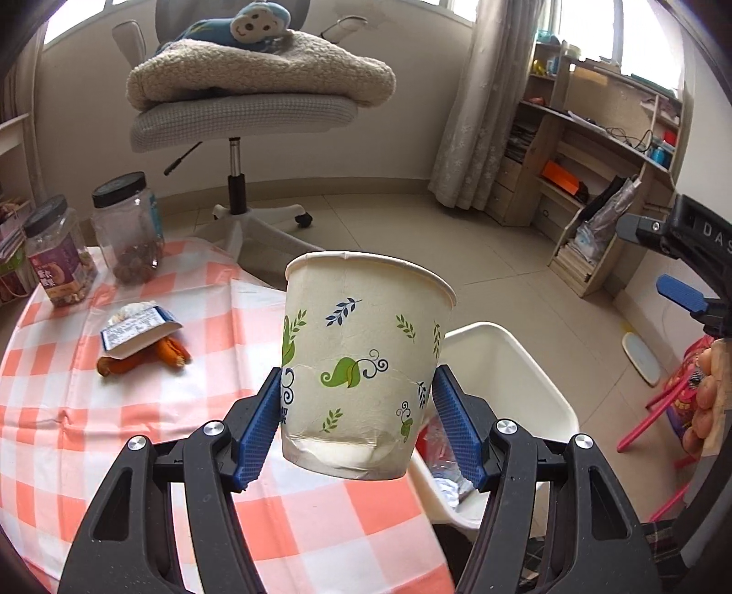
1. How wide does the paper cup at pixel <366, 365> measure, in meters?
0.058 m.
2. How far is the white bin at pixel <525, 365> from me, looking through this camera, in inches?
13.3 in.
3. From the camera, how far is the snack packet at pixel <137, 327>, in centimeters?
24.8 cm.
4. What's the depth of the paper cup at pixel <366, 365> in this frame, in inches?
3.6 in.
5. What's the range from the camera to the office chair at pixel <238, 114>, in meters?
0.352 m.
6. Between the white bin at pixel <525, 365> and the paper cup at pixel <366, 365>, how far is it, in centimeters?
34.3 cm.
